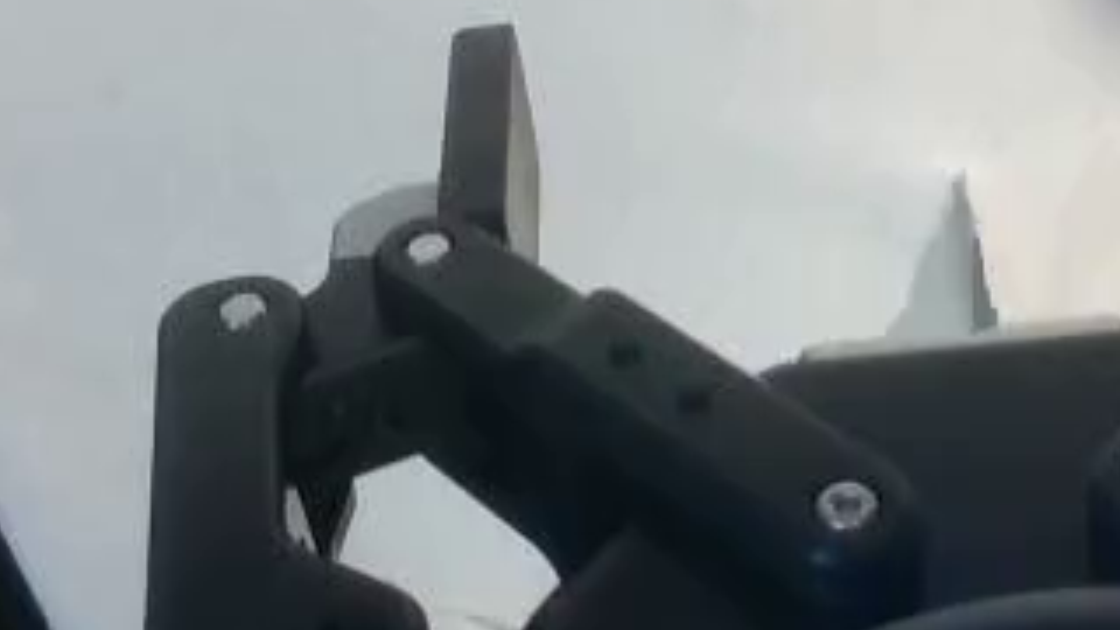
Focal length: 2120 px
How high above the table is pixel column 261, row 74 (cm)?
0.0 centimetres

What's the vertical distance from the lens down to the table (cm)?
52.0 centimetres

